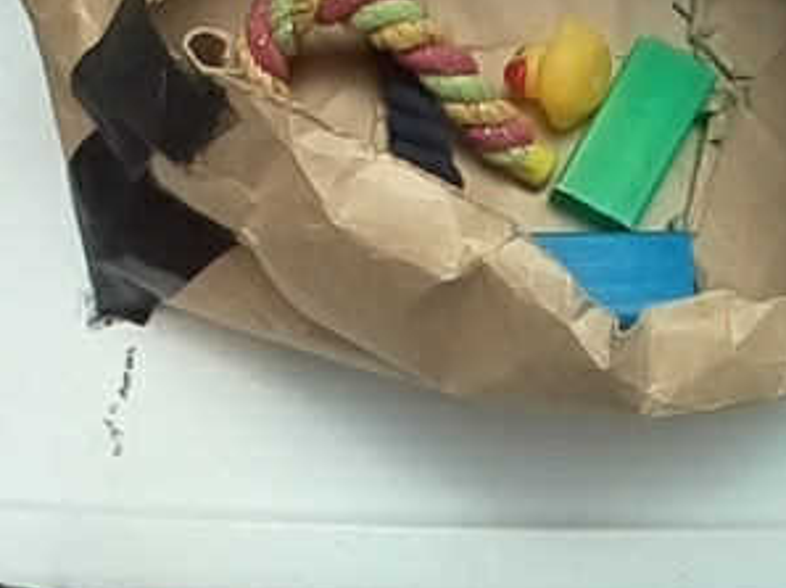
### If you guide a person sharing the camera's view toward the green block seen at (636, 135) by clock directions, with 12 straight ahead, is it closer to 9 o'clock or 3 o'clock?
3 o'clock

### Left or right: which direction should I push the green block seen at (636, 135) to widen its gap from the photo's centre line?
right

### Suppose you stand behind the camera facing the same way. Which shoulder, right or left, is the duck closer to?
right

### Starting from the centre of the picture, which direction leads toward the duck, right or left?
right

